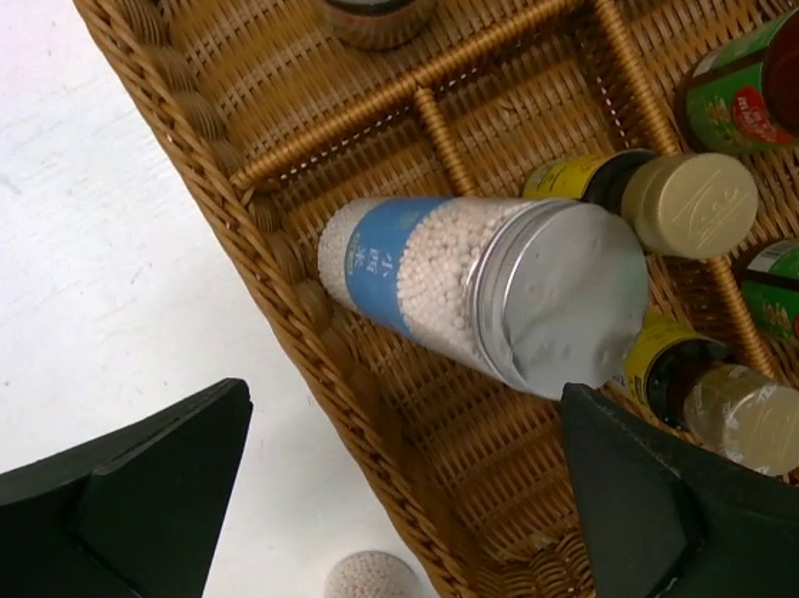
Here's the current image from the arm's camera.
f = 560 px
[request] Looking at the image, is the wicker tray located at (281, 125) situated on the gripper's left or right?
[reply] Left
